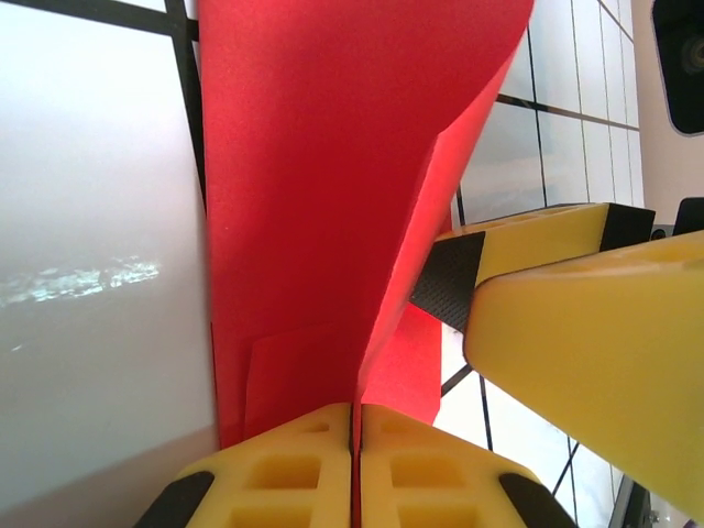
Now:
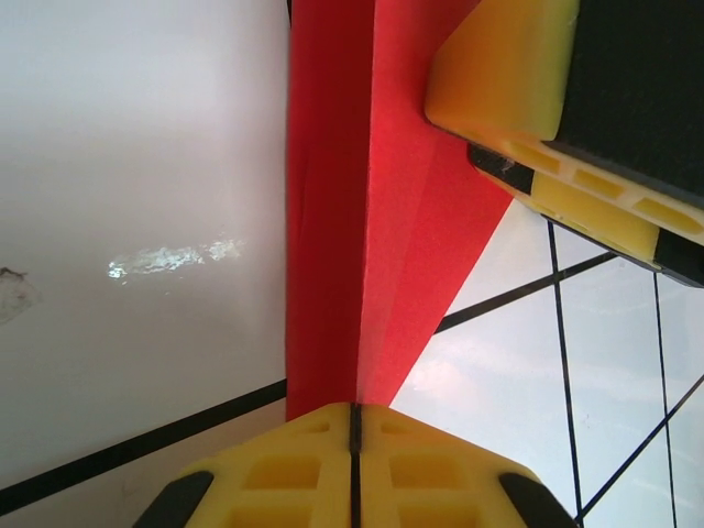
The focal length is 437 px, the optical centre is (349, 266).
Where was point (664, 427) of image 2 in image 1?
[569, 465]
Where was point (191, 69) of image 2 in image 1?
[55, 225]
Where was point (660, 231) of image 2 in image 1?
hidden
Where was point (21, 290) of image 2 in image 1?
out of view
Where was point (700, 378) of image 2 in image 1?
hidden
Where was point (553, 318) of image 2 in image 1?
[478, 400]
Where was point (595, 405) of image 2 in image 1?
hidden
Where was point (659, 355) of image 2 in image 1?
hidden
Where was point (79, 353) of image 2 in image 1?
out of view
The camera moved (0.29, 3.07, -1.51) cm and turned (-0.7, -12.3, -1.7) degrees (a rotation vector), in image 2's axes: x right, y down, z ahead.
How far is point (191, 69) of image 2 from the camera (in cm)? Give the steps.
In image 1: (55, 225)
Lens distortion: small
Without the rotation = (55, 225) rotated by (0.7, 12.3, 1.7) degrees = (177, 218)
Disparity in y = 218 - 69 = 149 px
Pixels from centre = 218 - 266 = -48 px
Depth = (focal length · move down - pixels from centre · move ahead) / disparity = (437 · 3.07 - (-48) · (-1.51)) / 149 = (1341.59 - 72.48) / 149 = 1269.11 / 149 = 8.5 cm
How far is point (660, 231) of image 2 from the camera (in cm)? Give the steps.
In image 1: hidden, so can't triangulate
Depth by eye ≈ 11.8 cm
